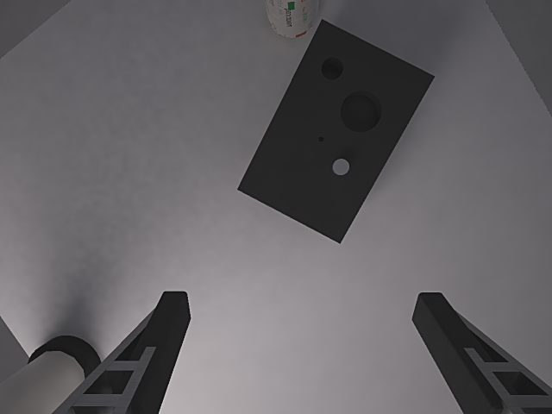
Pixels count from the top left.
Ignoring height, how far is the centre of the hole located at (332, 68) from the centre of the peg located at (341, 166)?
8.5 cm
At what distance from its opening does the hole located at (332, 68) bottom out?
1.8 cm
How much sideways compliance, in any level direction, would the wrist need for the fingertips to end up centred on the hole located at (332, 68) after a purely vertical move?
13.9 cm
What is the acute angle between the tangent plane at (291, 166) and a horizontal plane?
0°
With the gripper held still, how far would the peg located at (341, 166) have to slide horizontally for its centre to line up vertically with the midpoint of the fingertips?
6.2 cm
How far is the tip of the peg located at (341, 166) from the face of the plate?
0.8 cm
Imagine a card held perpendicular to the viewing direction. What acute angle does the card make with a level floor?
8°
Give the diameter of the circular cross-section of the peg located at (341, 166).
1.4 cm
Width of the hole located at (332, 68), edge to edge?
1.9 cm
